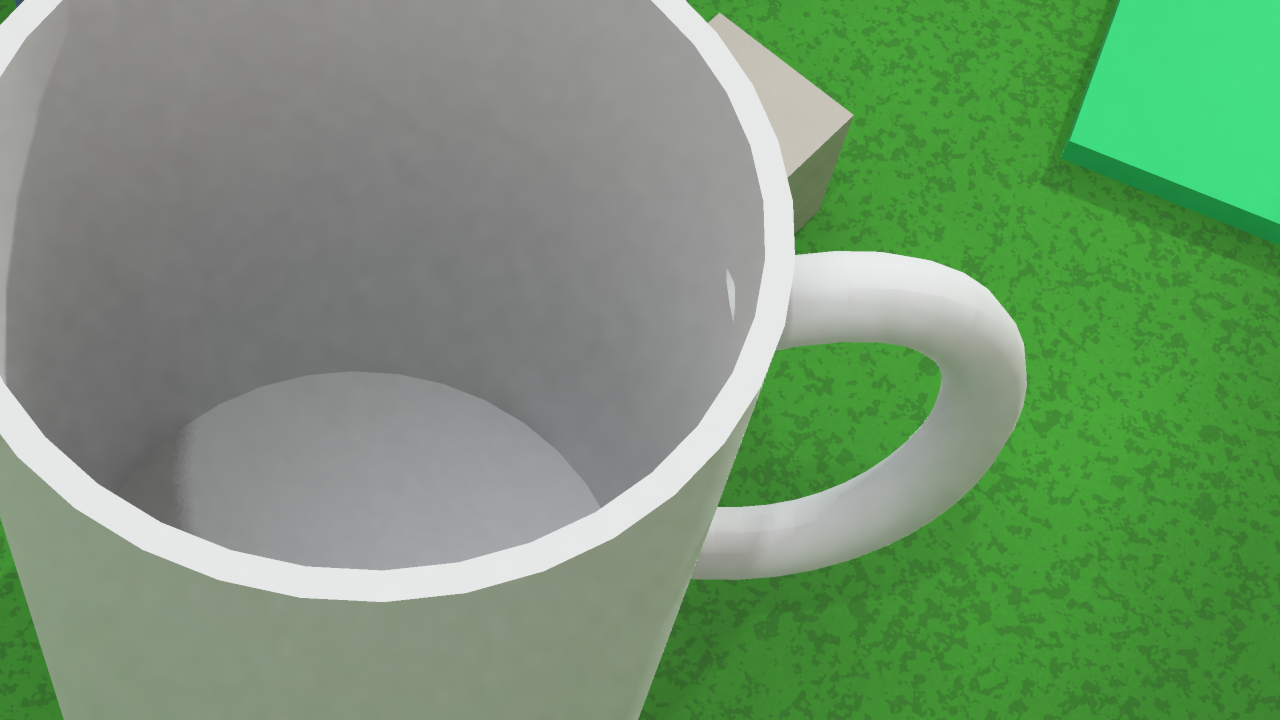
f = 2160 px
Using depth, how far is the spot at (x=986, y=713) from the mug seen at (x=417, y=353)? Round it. 0.10 m.
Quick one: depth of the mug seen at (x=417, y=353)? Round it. 0.31 m.
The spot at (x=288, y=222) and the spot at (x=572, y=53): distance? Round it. 0.06 m.
